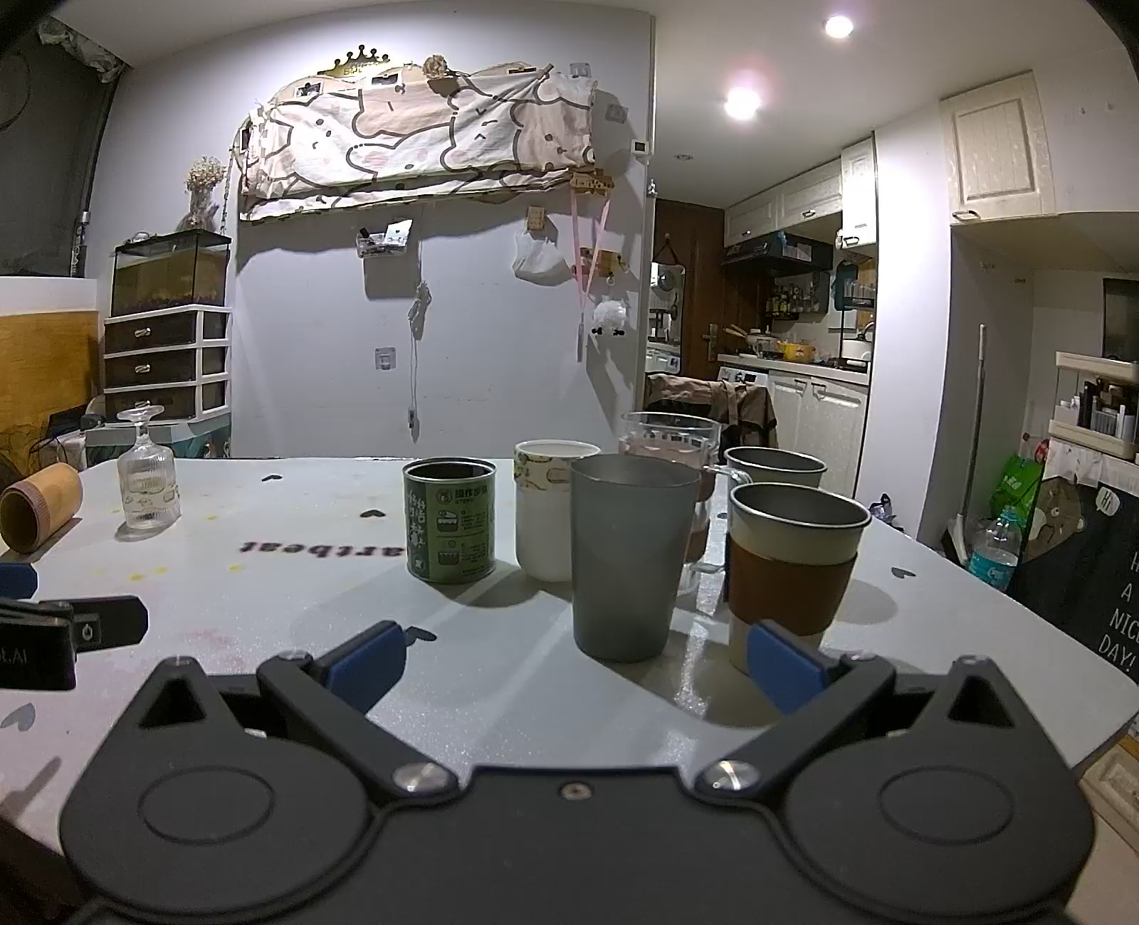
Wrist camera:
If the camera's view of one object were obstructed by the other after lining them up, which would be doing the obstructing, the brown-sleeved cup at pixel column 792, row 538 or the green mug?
The brown-sleeved cup.
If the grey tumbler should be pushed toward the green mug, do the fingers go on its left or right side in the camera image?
Right.
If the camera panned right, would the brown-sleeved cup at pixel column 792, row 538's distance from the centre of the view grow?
No.
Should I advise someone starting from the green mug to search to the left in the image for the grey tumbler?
No.
